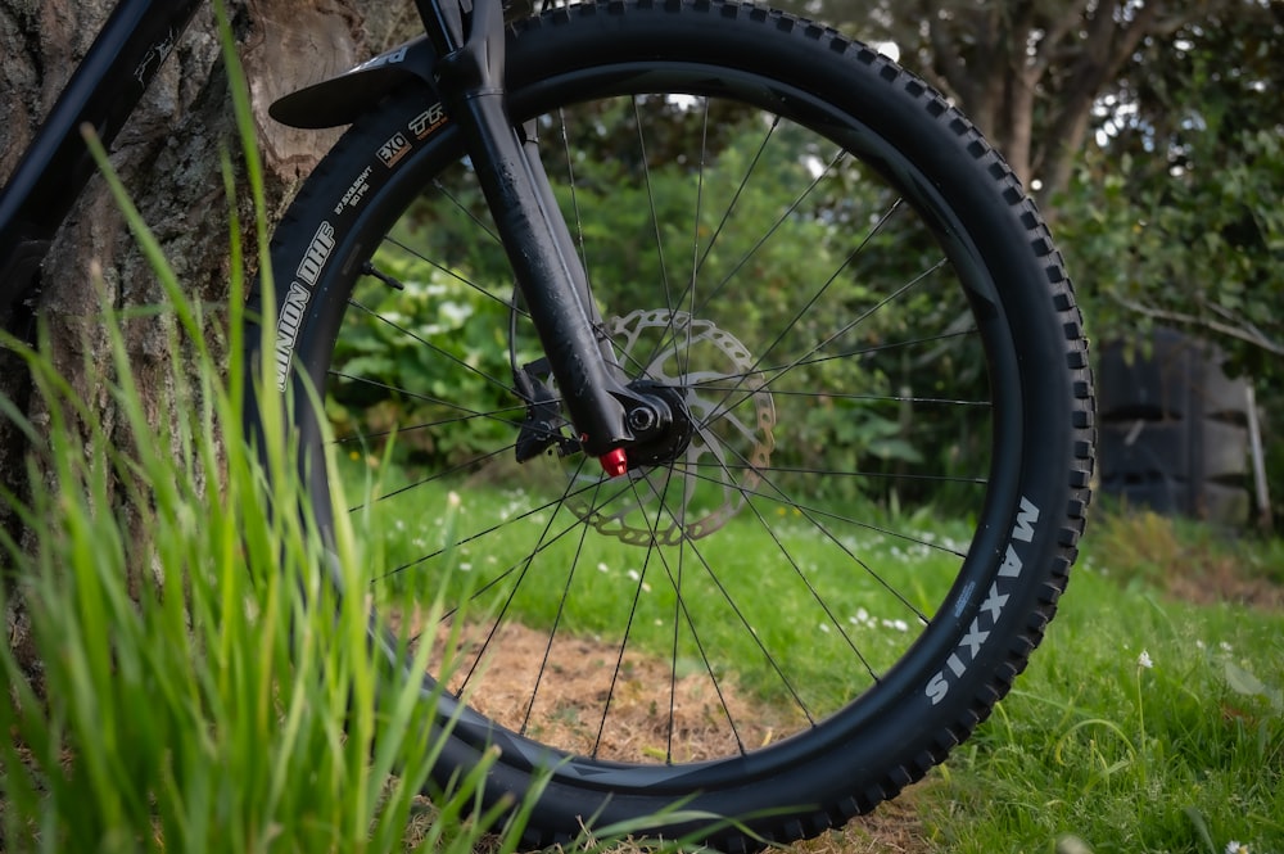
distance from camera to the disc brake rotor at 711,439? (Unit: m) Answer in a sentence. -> The distance from the camera to the disc brake rotor at 711,439 is 1.288 m.
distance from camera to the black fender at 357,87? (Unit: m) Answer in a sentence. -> The distance from the camera to the black fender at 357,87 is 1.240 m.
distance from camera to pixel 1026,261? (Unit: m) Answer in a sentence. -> The distance from the camera to pixel 1026,261 is 1.148 m.
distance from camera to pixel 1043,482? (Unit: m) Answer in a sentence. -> The distance from the camera to pixel 1043,482 is 1.142 m.
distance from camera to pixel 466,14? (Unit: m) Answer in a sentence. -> The distance from the camera to pixel 466,14 is 1.210 m.
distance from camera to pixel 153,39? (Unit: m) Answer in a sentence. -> The distance from the camera to pixel 153,39 is 1.207 m.
